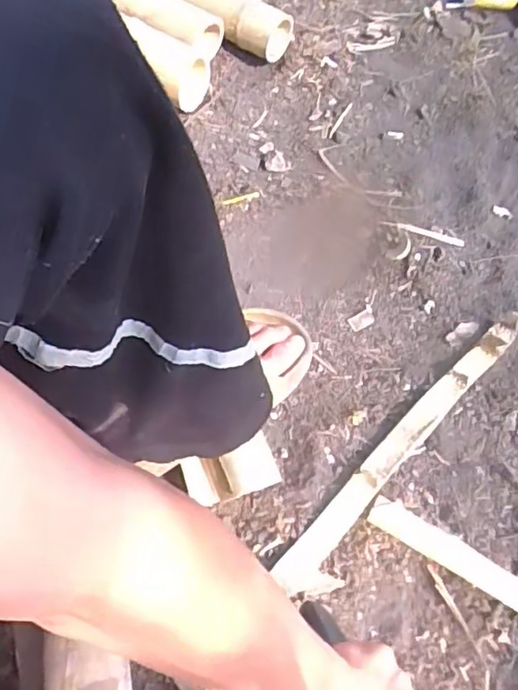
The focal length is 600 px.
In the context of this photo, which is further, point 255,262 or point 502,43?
point 502,43

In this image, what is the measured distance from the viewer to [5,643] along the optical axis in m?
0.55

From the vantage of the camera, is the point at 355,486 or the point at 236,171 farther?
the point at 236,171

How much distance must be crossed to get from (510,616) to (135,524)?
0.50 metres

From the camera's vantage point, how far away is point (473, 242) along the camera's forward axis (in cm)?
78.0

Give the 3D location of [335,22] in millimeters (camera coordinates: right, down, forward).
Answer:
(126, -528, 963)

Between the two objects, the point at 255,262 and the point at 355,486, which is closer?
the point at 355,486

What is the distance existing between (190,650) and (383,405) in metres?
0.46

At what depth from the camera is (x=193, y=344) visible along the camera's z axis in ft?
1.11

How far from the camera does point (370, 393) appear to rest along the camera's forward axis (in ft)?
2.24

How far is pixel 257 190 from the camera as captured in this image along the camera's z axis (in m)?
0.80

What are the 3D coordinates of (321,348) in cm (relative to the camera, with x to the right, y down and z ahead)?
(7.4, 0.4, 71.2)

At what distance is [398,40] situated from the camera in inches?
37.22

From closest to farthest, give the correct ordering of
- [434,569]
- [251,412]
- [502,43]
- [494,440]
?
[251,412] → [434,569] → [494,440] → [502,43]

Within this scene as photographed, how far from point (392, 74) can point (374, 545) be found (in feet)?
2.29

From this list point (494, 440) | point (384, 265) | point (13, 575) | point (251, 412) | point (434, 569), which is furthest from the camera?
point (384, 265)

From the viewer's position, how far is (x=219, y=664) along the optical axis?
0.28 m

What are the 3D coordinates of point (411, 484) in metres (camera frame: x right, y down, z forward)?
(0.161, 0.147, 0.639)

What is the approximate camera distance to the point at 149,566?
0.757ft

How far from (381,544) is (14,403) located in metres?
0.49

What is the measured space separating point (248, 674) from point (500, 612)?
0.38 m

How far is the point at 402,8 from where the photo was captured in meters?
0.99

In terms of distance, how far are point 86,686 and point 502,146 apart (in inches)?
32.82
